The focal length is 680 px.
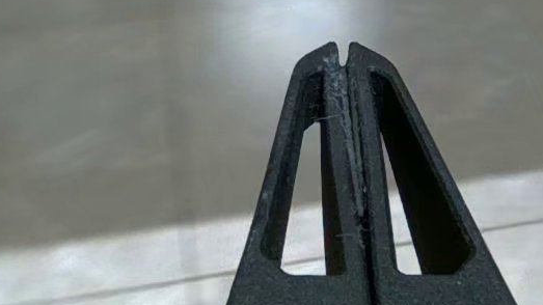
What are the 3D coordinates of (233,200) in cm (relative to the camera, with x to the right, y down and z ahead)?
(-5.2, 6.2, 91.2)

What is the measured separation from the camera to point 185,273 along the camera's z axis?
849mm

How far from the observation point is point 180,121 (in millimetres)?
989

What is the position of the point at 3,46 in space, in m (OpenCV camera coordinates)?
(-0.430, -0.172, 1.087)

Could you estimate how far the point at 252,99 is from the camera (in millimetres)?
1014

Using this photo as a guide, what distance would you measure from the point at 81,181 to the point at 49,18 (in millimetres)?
347

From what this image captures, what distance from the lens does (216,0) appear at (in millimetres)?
1147

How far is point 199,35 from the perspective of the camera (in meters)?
1.093

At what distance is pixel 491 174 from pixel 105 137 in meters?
0.543

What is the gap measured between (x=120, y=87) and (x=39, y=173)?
17.9cm

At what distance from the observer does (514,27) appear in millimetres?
1109

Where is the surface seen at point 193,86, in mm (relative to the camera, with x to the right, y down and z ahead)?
(-119, -102, 1028)

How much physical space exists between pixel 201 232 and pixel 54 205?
0.201 m

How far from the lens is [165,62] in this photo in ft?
3.470

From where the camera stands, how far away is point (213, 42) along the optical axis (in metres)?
1.087

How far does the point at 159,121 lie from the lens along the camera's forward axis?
0.989m

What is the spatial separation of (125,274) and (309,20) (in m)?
0.519

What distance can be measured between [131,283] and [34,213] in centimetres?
17.3
